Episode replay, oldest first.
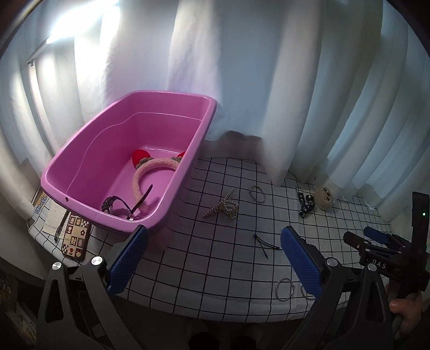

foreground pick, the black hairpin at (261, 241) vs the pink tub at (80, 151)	the pink tub
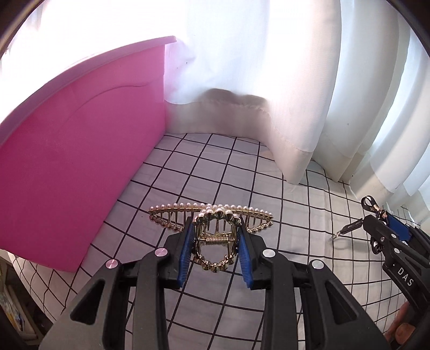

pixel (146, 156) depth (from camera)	258 mm
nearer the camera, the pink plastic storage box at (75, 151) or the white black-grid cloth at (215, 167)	the pink plastic storage box
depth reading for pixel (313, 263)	63 mm
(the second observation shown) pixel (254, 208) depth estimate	216 mm
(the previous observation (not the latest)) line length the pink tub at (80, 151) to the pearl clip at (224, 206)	336 mm
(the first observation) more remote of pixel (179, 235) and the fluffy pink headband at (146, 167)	the fluffy pink headband at (146, 167)
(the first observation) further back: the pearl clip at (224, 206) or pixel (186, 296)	the pearl clip at (224, 206)
